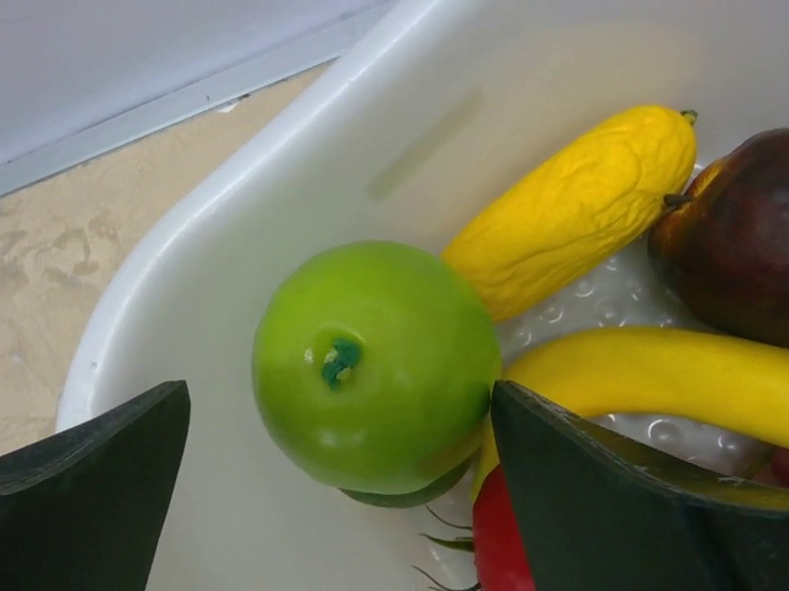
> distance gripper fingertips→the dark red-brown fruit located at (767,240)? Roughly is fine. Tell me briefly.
Looks like 14 cm.
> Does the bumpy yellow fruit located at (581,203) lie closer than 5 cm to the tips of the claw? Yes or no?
no
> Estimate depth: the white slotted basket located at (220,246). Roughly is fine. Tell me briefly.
Around 14 cm.
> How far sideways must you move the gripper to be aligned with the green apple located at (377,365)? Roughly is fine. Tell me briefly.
Just about 1 cm right.
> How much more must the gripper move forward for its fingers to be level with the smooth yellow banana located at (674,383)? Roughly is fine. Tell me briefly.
The smooth yellow banana located at (674,383) is 2 cm ahead.
